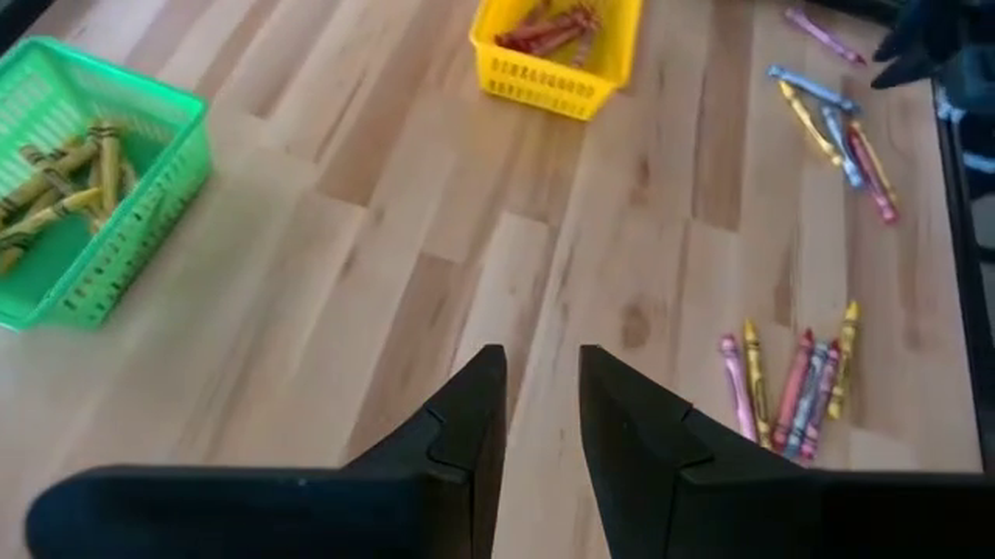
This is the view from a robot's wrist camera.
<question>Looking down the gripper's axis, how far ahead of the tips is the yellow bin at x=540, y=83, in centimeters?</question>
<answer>29.7 cm</answer>
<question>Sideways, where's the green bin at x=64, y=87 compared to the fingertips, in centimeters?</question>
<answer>28.2 cm to the left</answer>
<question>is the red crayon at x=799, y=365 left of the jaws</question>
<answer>no</answer>
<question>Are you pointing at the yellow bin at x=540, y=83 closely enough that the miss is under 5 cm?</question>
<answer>no</answer>
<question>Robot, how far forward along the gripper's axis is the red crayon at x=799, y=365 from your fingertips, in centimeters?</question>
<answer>20.5 cm</answer>
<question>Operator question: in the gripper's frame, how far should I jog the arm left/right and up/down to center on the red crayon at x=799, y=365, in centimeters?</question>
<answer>19.3 cm to the right / 11.4 cm down</answer>
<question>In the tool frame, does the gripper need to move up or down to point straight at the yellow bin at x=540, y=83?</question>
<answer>up</answer>
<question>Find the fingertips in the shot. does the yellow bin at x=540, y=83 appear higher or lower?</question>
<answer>higher</answer>
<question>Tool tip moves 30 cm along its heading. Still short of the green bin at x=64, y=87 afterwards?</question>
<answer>no</answer>
